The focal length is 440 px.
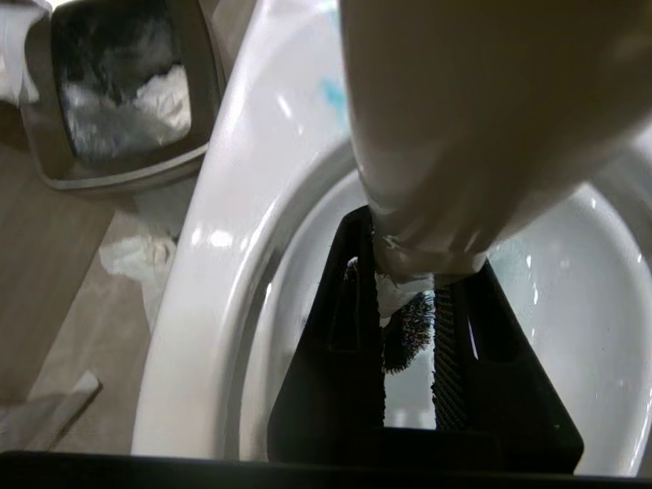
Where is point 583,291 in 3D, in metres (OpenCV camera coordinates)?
(0.209, 0.038, 0.341)

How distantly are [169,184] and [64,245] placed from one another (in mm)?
323

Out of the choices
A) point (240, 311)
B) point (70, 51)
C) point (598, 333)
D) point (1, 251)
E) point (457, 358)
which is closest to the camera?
point (457, 358)

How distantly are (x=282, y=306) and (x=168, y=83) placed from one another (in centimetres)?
34.8

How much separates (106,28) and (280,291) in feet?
1.21

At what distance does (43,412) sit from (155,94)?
15.97 inches

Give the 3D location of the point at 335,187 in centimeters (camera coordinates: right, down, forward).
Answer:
(0.7, -4.0, 31.0)

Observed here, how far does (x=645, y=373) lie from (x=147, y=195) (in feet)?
1.57

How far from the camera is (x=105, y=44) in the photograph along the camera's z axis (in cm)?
49.5

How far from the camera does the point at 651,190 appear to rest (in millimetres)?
263

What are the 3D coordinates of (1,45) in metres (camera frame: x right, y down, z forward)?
(-0.288, -0.177, 0.411)

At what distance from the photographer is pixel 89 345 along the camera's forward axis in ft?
2.29

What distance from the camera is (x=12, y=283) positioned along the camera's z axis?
1.935 ft

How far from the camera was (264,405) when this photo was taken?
302mm

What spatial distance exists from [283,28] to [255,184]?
100mm

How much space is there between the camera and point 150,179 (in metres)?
0.41

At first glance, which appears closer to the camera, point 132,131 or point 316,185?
point 316,185

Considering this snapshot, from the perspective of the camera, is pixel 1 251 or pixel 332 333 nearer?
pixel 332 333

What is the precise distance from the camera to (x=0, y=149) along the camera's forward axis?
0.51 metres

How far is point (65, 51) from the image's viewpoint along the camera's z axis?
0.45 meters

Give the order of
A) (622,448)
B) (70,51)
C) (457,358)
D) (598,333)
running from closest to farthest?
(457,358)
(622,448)
(598,333)
(70,51)

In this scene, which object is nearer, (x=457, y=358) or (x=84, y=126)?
(x=457, y=358)

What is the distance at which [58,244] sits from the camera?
63.8 cm
